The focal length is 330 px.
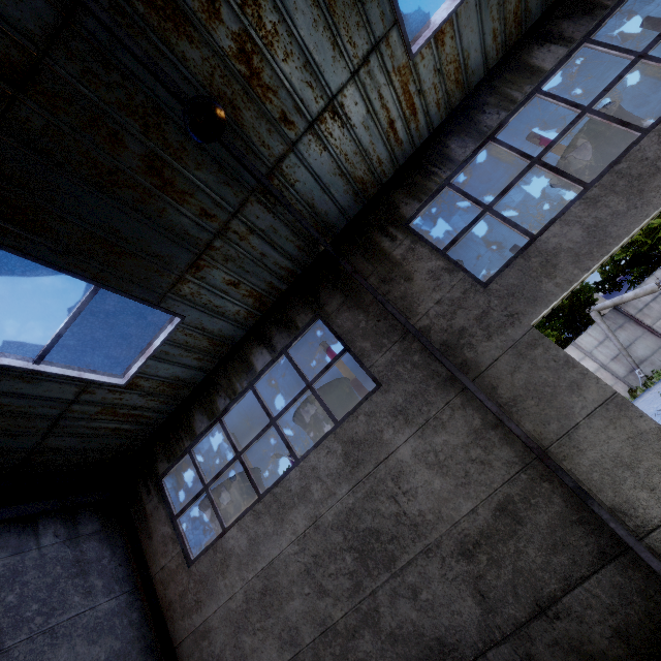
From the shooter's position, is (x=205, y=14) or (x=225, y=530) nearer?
(x=205, y=14)

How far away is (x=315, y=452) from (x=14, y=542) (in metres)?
5.81

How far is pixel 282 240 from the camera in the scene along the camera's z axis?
6.52 meters

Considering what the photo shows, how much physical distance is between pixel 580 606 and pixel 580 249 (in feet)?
16.0

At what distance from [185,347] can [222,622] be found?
530cm

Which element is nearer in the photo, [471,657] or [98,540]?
[471,657]

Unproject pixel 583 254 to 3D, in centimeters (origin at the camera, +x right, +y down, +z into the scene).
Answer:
(388, -117, 508)

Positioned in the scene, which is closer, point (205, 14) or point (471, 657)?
point (205, 14)

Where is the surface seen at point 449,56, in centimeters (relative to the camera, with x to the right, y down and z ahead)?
(212, -487, 587)

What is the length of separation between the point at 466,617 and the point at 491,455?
223 cm

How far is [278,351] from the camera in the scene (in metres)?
7.15

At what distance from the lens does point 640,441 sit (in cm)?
430

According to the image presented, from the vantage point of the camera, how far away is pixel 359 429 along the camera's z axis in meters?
5.96

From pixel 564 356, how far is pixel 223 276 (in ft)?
19.2

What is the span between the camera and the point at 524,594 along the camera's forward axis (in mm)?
4445

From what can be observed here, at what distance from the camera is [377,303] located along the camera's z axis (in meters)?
6.39

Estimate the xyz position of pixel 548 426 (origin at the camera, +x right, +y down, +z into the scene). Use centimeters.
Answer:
(315, 138, 476)

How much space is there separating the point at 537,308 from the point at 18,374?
8.46m

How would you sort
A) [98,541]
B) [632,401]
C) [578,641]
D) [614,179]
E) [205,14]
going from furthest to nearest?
[632,401], [98,541], [614,179], [578,641], [205,14]

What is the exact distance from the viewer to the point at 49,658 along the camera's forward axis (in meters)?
5.39

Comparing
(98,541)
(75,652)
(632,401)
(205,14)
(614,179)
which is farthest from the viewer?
(632,401)

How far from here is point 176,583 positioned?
6895 mm

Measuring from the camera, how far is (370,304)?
6.45 metres
